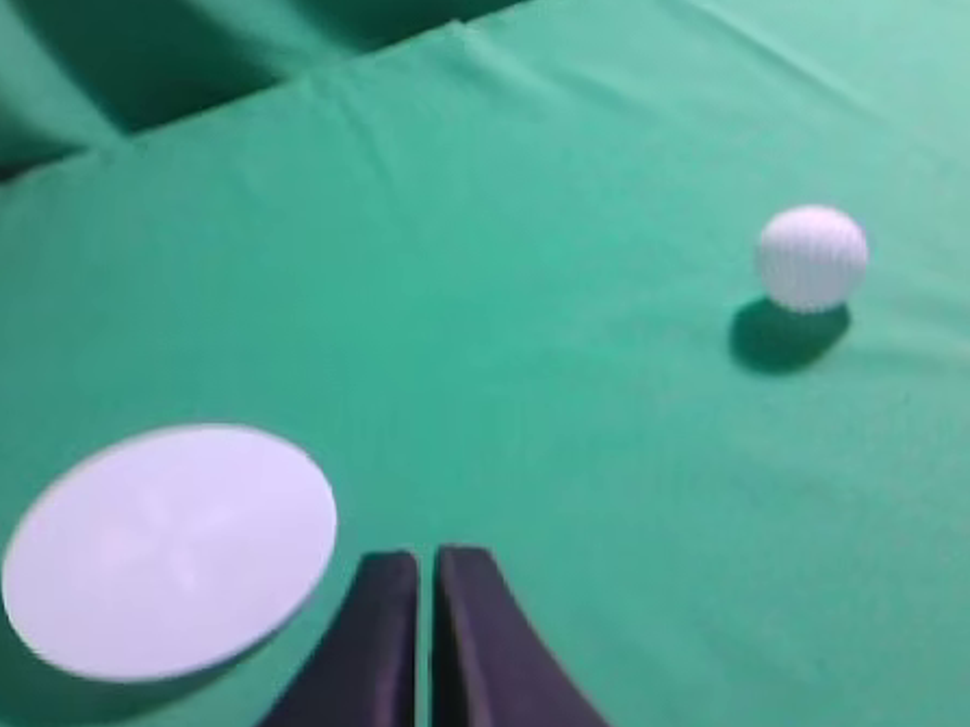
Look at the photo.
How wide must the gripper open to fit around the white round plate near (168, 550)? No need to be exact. 0.12 m
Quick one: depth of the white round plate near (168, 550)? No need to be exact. 0.38 m
